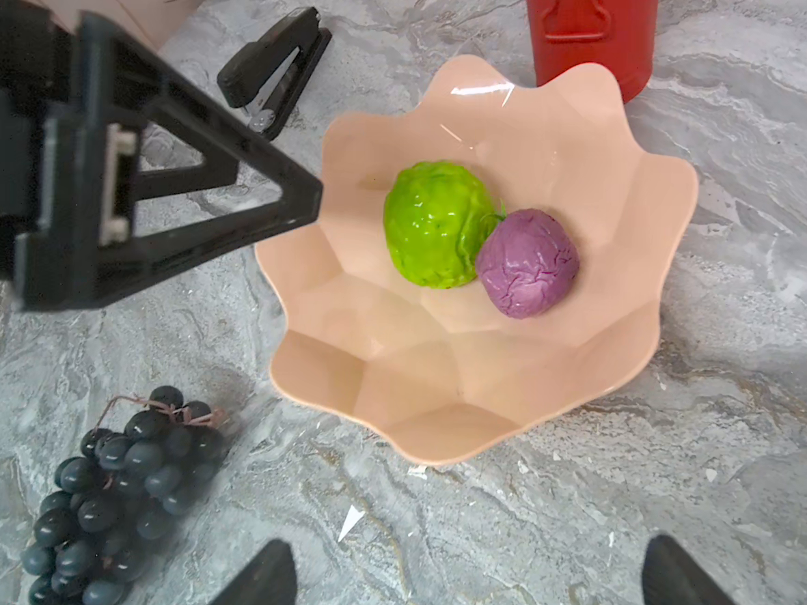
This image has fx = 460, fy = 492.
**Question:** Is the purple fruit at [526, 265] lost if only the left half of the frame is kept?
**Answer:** yes

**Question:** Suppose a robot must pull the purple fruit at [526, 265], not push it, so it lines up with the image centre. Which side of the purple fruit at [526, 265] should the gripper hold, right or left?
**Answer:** left

